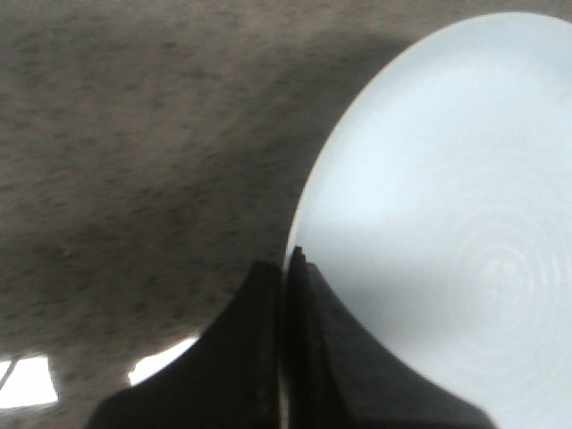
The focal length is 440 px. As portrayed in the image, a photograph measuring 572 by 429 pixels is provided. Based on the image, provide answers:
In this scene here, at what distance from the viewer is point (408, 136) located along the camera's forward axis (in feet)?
0.517

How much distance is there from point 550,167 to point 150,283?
0.167 metres

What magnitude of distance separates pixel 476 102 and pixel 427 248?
0.189 ft

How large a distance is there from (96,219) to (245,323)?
4.06 inches

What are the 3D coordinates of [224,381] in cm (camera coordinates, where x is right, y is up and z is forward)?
(-0.9, -2.8, 6.5)

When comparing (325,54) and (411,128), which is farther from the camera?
(325,54)

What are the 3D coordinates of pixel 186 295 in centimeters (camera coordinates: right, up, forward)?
(-4.0, -4.0, 17.5)

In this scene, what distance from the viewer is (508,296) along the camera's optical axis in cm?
17.3

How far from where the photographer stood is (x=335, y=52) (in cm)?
20.8

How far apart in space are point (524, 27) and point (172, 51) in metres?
0.131

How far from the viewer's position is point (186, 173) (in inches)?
7.00

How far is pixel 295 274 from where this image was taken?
11.5 centimetres

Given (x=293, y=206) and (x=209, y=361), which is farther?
(x=293, y=206)

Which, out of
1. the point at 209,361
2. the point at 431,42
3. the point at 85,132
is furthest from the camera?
the point at 85,132

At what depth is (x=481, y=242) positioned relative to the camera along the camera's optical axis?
16.9 cm

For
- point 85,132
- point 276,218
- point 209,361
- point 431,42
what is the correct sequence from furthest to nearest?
point 276,218 > point 85,132 > point 431,42 > point 209,361

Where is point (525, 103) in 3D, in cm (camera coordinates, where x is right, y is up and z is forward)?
(9.3, 3.6, 17.2)

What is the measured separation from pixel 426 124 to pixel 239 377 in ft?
0.400

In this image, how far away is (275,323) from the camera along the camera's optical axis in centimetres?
9.5

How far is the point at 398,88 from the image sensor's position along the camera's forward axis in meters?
0.152

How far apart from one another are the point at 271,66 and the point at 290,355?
13.1 cm

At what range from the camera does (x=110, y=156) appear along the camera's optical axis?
16.9cm

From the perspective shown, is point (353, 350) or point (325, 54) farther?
point (325, 54)
